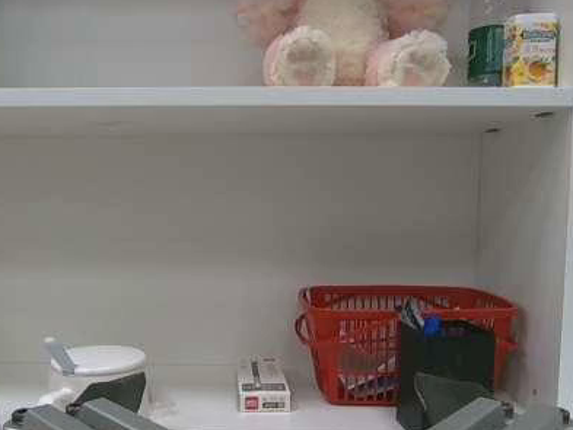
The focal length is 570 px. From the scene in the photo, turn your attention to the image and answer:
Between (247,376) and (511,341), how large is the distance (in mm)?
308

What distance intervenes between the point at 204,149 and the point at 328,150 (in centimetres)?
17.2

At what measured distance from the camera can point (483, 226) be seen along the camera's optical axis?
2.619 ft

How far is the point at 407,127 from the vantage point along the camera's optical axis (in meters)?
0.727

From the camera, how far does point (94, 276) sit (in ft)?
2.616

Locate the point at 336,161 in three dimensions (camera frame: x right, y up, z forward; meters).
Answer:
(0.068, 0.074, 0.806)

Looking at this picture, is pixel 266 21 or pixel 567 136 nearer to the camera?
pixel 567 136

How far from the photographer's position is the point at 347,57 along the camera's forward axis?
2.131 feet

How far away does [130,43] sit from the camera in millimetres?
791

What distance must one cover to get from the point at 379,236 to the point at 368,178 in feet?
0.273

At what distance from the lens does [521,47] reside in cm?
60.4

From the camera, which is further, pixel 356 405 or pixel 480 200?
pixel 480 200

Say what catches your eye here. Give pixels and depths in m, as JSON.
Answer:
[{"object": "red basket", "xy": [385, 338], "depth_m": 0.631}]

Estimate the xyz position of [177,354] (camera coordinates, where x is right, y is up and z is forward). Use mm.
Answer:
(-158, -202, 805)

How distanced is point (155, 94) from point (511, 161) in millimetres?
433

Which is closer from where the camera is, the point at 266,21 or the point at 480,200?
the point at 266,21

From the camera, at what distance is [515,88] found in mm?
572

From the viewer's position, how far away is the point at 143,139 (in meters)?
0.794
